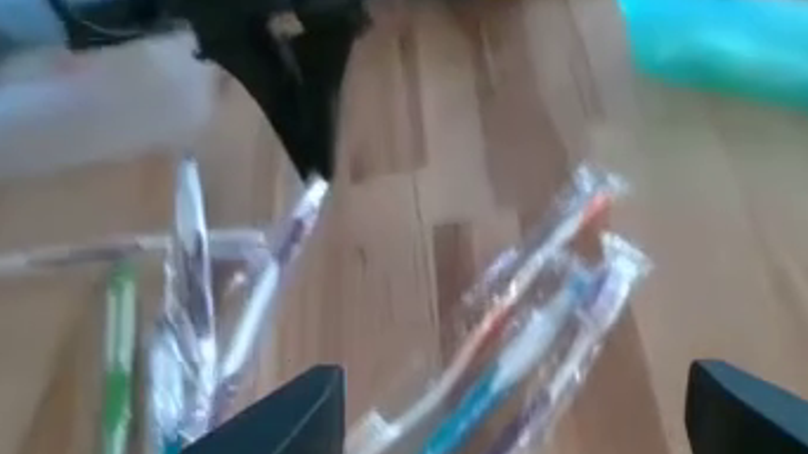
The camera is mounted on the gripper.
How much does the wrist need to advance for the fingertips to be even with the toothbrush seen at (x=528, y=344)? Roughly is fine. 8 inches
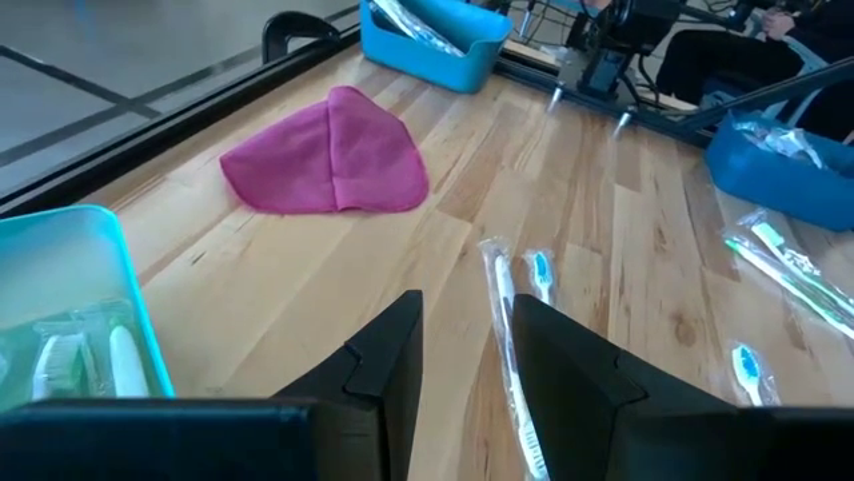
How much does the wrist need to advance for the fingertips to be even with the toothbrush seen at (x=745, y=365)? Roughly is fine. 7 inches
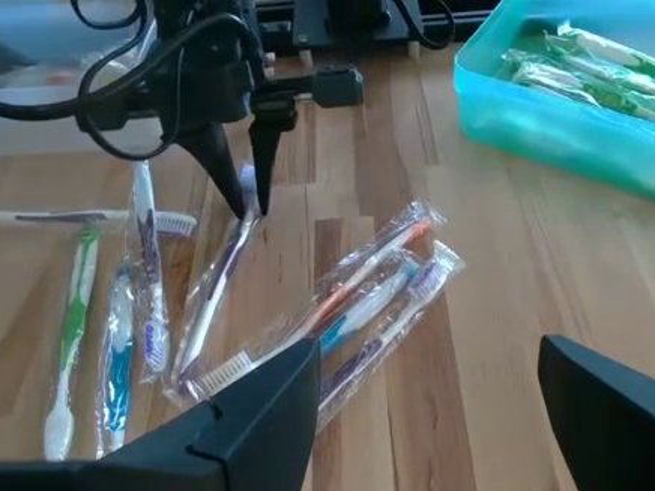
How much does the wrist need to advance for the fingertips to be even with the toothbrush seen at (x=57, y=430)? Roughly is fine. 5 inches
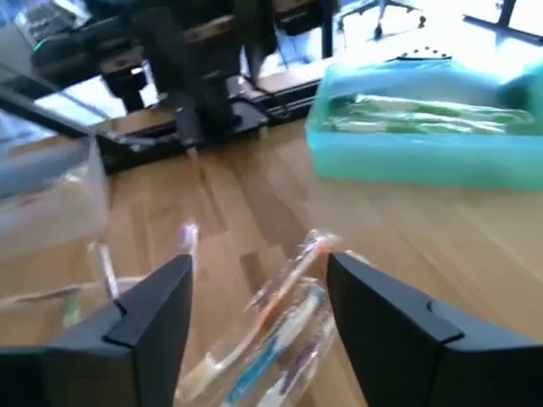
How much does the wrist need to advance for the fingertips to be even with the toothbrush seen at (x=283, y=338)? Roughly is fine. 5 inches
